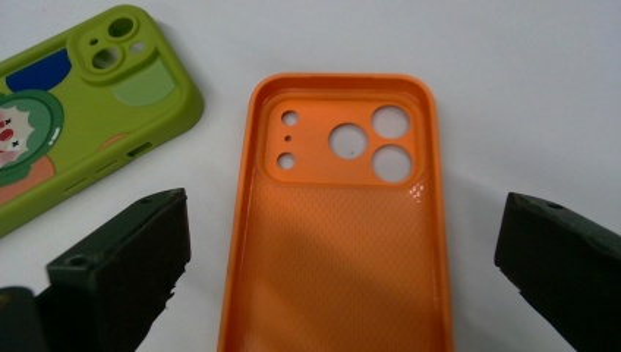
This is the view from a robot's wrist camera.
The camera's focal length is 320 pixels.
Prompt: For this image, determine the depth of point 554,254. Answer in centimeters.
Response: 7.0 cm

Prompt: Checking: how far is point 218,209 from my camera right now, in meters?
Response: 0.129 m

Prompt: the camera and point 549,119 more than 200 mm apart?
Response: no

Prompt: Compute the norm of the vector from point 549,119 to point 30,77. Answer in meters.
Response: 0.230 m

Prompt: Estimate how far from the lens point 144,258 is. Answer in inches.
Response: 2.6 in

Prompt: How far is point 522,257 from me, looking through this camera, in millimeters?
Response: 78 mm

